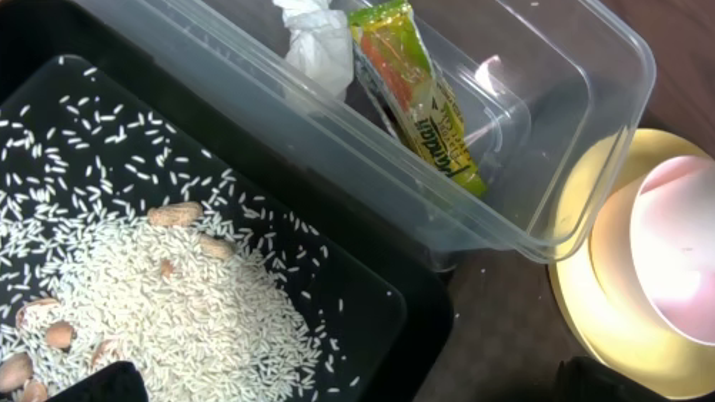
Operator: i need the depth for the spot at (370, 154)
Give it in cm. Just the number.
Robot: 19.4
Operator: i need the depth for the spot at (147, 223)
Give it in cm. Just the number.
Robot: 24.1
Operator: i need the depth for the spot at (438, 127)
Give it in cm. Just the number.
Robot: 28.3
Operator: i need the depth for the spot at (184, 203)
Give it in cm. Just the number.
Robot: 24.9
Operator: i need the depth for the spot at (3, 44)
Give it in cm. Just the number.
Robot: 21.9
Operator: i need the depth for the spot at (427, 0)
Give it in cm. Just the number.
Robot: 28.6
